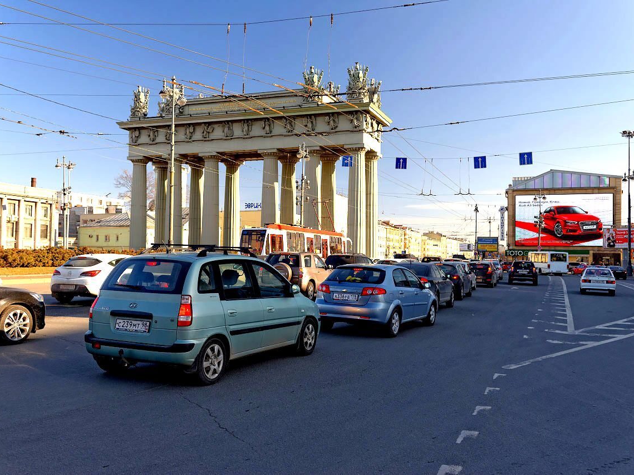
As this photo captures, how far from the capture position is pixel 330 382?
23.3 ft

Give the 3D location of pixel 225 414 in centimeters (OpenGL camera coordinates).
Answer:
(-93, -181, -558)

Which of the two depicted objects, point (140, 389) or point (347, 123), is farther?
point (347, 123)

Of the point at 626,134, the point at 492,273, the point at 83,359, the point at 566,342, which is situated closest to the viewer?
the point at 83,359

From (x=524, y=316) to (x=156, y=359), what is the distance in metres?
12.9

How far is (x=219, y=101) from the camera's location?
50728mm

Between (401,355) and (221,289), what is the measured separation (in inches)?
147

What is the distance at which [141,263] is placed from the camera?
697 cm

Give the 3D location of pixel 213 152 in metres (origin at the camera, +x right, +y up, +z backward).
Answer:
(-9.58, 7.86, -50.48)

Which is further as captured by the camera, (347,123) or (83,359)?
(347,123)

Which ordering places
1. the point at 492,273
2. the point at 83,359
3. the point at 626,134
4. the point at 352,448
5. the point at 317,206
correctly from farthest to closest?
the point at 626,134 > the point at 317,206 > the point at 492,273 > the point at 83,359 > the point at 352,448

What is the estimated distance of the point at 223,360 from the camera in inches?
276

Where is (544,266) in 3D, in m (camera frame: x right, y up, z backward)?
(30.31, -3.88, -72.92)

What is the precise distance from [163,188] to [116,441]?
5289 cm

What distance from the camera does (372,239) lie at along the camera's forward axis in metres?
46.1

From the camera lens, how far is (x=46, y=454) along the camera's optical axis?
4328mm

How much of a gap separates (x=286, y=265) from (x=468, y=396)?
13028 mm

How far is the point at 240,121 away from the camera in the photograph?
49710mm

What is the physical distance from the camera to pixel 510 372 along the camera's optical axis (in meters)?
8.06

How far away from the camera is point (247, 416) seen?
218 inches

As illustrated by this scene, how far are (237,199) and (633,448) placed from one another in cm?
4980

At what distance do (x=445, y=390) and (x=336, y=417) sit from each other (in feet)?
6.27

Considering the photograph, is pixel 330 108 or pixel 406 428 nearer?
pixel 406 428
